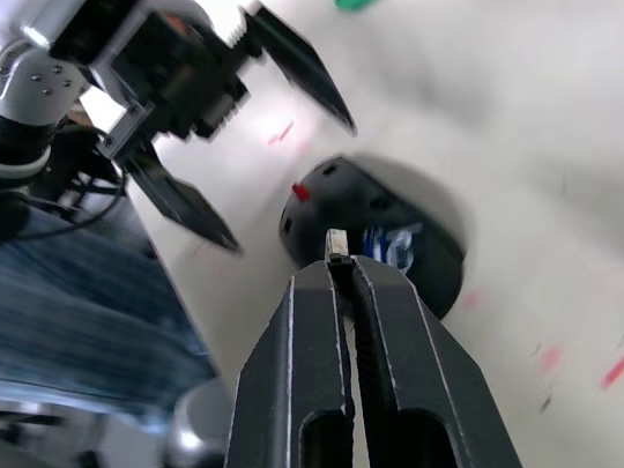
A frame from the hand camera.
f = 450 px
Find the distance between the tiny receiver at pixel (x=333, y=243) and the spot at (x=561, y=179). [centimetres] Digits only.
Answer: 11.5
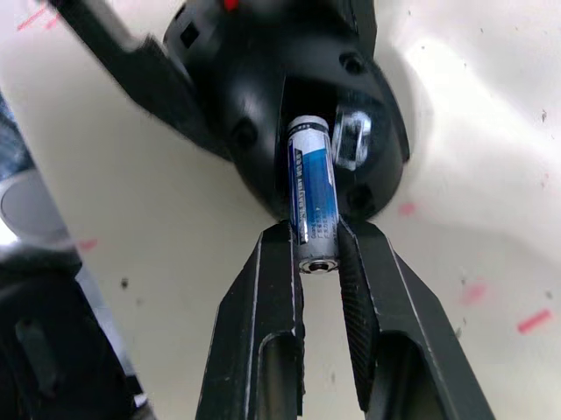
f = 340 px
Find the distance between the spot at (x=46, y=380) and the battery at pixel (x=311, y=183). [centimetres] Digits only.
Answer: 29.0
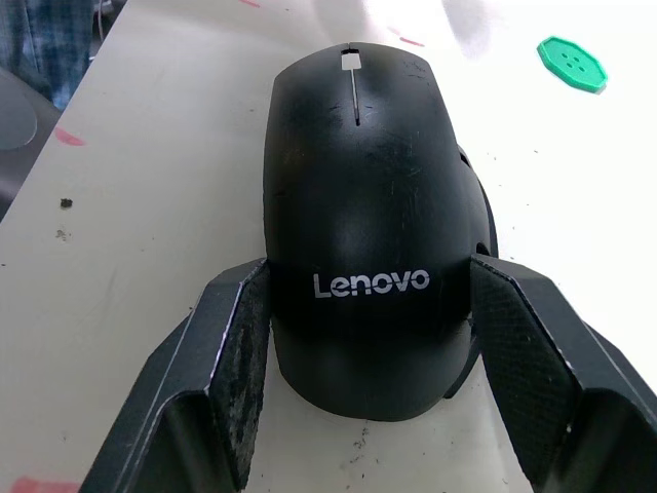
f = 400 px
Find the distance between the spot at (x=253, y=402) and the mouse cover at pixel (x=359, y=220). [centimetres] Digits only.
Answer: 4.2
